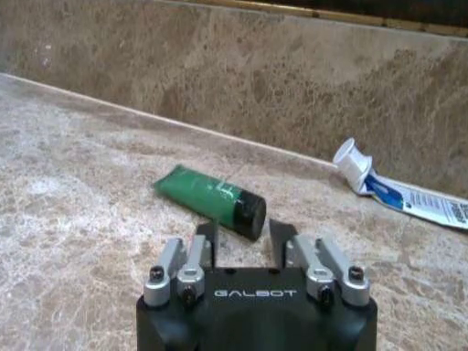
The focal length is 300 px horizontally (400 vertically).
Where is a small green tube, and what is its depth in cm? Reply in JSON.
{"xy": [205, 195], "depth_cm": 24.1}
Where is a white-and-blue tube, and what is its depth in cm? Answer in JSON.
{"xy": [420, 196], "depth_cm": 30.3}
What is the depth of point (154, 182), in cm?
28.4
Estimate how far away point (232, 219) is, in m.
0.23
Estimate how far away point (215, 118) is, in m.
0.40
